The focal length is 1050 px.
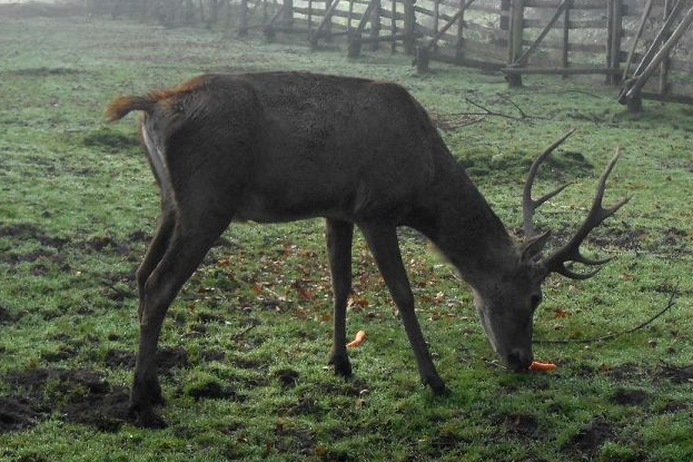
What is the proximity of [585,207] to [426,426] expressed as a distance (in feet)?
21.8

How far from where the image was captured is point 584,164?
1491 centimetres

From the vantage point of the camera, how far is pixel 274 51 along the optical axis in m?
29.3

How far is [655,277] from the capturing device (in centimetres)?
999

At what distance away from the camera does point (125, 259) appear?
10.2 metres

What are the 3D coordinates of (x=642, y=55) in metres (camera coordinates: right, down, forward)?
(6.05, -3.59, 21.43)

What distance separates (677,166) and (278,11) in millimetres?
20054

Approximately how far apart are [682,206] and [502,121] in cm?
596

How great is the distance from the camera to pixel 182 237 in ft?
21.6

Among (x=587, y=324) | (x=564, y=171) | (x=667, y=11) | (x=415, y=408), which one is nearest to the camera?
(x=415, y=408)

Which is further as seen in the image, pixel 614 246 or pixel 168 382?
pixel 614 246

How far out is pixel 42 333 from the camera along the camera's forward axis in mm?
7959

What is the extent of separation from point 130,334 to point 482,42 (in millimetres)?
18725

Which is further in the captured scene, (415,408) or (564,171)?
(564,171)

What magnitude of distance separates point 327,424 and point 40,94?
15.4 metres

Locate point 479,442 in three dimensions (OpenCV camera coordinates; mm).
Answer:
(801, 1269, 6286)

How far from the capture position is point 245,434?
248 inches

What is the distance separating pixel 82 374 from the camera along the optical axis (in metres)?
7.07

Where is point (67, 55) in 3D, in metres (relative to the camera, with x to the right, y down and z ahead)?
(-7.24, -4.56, 27.16)

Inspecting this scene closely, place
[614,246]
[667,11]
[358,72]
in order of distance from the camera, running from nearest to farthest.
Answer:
[614,246] → [667,11] → [358,72]

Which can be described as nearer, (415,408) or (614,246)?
(415,408)

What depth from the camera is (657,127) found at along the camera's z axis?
18.0 metres

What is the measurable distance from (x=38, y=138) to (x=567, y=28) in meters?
12.2
